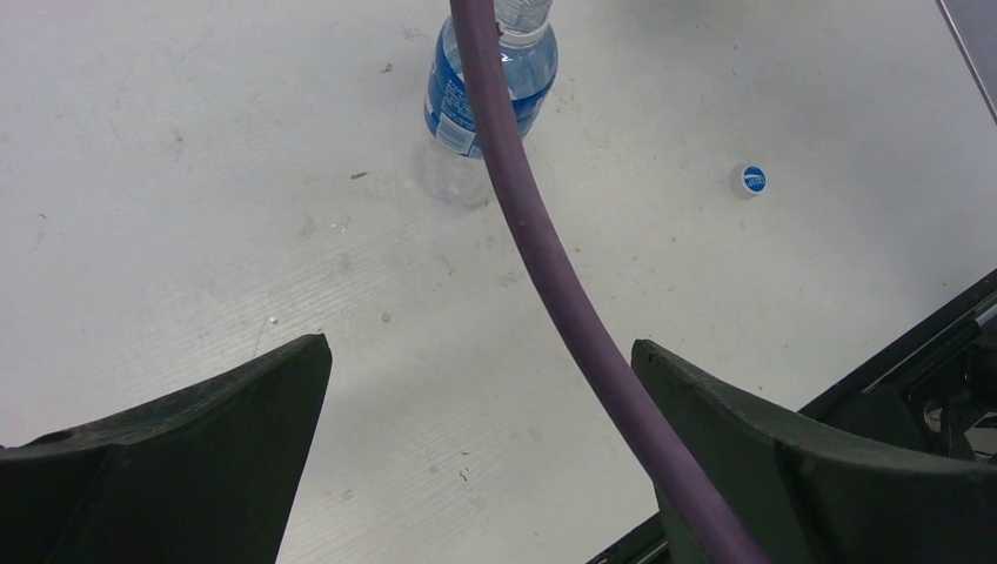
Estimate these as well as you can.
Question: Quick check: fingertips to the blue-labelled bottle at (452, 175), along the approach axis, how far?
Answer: About 24.3 cm.

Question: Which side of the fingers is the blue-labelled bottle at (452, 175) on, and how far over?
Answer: Left 3.2 cm.

